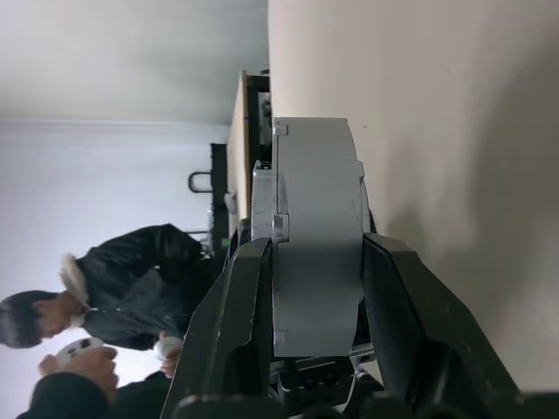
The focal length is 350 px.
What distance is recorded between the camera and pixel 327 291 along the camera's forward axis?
0.098 metres

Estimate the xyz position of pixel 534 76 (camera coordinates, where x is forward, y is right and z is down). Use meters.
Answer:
(0.135, 0.103, -0.053)

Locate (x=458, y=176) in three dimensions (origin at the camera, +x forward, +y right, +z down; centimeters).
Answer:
(16.7, 9.0, -1.6)

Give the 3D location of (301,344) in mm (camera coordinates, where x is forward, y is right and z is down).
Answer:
(107, 8, 42)

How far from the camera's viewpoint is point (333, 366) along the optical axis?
0.526 ft

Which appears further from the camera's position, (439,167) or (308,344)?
(439,167)

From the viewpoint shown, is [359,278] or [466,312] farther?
[359,278]

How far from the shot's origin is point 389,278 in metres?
0.075

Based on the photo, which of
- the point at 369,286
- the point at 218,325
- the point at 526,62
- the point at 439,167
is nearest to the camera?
the point at 218,325

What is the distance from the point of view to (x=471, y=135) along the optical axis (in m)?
0.159

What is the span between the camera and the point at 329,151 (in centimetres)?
10.8

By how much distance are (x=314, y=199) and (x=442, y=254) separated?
0.114 metres

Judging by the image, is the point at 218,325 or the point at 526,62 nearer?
the point at 218,325

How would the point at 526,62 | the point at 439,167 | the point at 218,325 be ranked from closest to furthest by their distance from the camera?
the point at 218,325
the point at 526,62
the point at 439,167

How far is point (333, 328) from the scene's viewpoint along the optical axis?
4.09 inches

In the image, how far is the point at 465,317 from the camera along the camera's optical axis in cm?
6.5

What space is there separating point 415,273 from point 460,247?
110 mm

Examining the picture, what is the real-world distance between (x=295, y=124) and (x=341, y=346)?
7.4 centimetres

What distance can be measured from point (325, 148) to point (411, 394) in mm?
70

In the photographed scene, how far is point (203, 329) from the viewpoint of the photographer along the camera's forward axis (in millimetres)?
63

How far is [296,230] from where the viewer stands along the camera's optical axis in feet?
0.304

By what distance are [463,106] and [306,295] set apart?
12.8cm

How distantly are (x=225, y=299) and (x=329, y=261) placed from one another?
37mm
